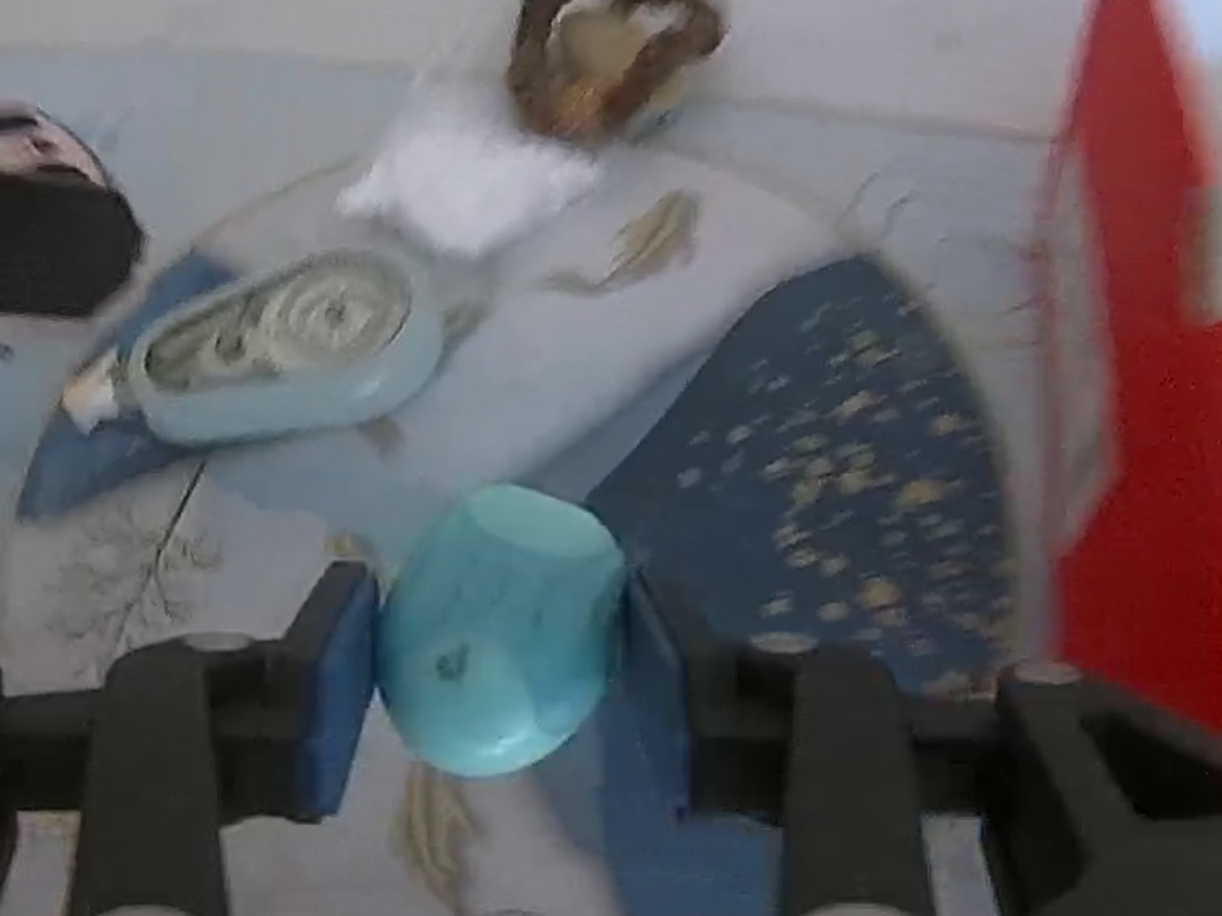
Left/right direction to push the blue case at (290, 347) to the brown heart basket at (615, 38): right.
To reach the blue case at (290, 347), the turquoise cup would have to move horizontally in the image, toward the left.
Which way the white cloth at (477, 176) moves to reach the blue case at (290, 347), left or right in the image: left.
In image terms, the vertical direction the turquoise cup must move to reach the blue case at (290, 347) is up.
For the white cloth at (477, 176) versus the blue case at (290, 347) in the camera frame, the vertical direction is up.
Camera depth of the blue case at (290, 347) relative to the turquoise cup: farther.
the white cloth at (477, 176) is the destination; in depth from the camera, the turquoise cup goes farther
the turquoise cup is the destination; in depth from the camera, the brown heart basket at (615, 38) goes closer
